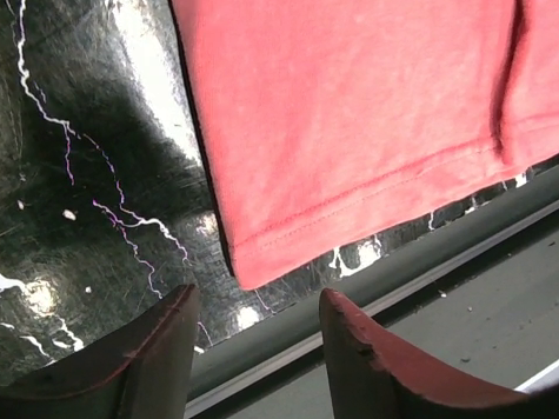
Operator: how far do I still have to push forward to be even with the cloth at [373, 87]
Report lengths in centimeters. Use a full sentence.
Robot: To be level with the cloth at [373, 87], the gripper must still advance 8.2 cm.
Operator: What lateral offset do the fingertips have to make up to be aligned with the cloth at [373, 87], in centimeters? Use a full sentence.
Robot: To line the gripper up with the cloth at [373, 87], it needs to move 4.5 cm right.
